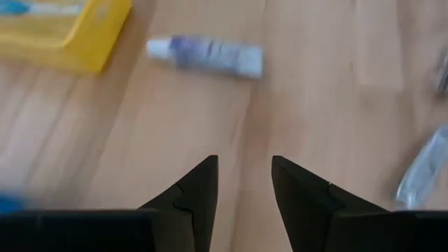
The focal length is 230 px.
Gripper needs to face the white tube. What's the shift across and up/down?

left 0.027m; up 0.049m

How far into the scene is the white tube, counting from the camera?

0.192m

